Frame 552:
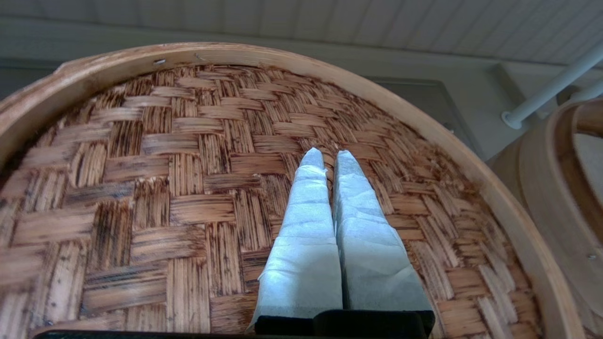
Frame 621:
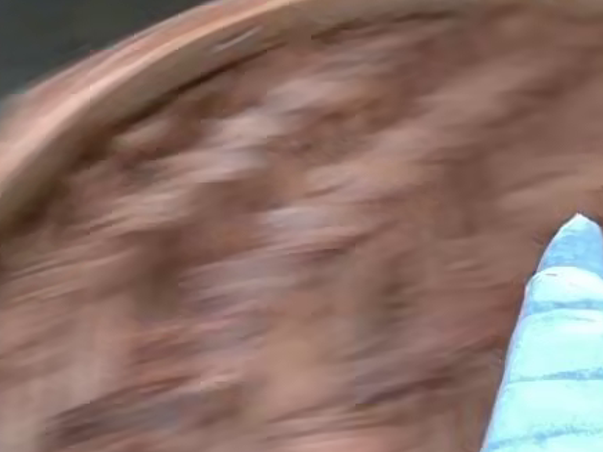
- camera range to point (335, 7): 25.4 cm
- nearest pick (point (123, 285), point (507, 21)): point (123, 285)
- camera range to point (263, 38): 24.9 cm
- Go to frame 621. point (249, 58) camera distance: 24.7 cm
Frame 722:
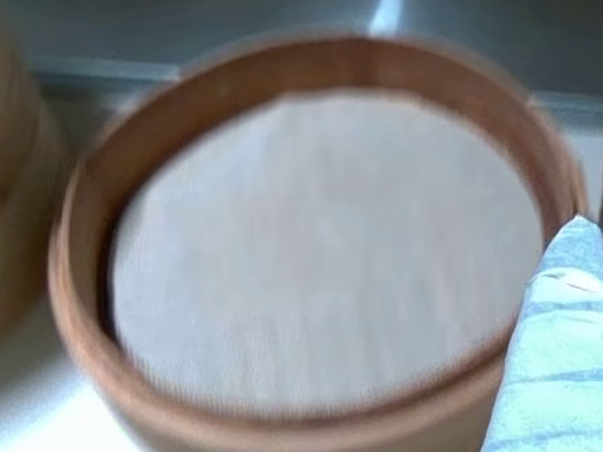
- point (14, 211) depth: 51.5 cm
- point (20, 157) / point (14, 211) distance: 2.8 cm
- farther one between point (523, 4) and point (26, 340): point (523, 4)
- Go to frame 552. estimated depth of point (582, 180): 21.4 cm
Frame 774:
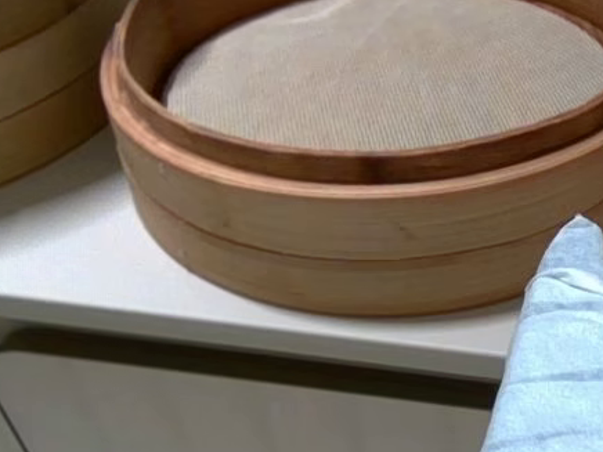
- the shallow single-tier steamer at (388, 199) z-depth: 34.8 cm
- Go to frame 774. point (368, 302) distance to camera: 38.2 cm
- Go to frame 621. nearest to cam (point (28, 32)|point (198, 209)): point (198, 209)
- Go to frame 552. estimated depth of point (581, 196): 21.1 cm
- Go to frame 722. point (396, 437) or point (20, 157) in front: point (396, 437)
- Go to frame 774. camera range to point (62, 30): 49.3 cm
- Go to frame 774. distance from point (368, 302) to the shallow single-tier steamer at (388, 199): 5.4 cm
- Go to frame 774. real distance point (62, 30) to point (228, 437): 21.7 cm
